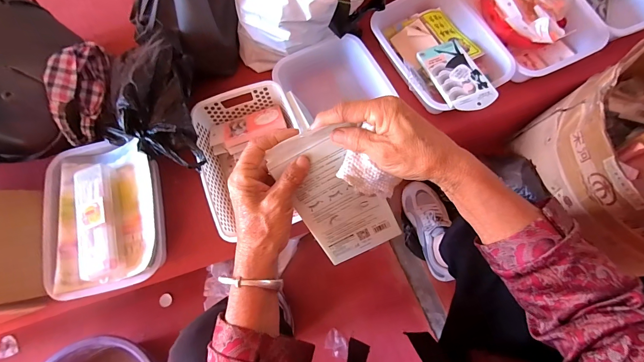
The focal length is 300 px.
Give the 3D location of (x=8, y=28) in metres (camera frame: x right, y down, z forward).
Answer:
(-0.621, -0.303, 0.621)

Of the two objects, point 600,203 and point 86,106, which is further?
point 86,106

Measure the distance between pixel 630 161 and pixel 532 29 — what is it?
32.8cm

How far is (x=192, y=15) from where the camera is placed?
0.619 meters

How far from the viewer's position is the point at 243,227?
0.274 meters

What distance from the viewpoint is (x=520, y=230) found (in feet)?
0.849

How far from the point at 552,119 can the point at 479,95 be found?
0.616 feet

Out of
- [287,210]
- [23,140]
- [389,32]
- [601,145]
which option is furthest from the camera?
[389,32]

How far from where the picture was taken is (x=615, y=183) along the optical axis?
471 millimetres

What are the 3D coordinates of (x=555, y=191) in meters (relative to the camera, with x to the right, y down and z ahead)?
(0.496, 0.023, 0.634)

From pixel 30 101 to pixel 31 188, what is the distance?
16.6 centimetres

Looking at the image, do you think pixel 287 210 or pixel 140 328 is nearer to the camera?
pixel 287 210

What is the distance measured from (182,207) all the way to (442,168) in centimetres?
60.8

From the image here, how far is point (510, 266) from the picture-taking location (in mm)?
275

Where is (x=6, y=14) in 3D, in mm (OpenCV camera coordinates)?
(-629, -331, 624)

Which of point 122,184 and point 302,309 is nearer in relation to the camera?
point 122,184

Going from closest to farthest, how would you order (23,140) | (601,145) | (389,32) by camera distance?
(601,145) → (23,140) → (389,32)

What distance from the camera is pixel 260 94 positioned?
64.3 cm

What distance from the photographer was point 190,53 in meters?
0.648

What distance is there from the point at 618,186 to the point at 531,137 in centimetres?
26.0

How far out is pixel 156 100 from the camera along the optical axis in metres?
0.568

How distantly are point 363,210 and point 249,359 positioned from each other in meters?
0.181

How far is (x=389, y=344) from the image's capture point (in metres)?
0.702
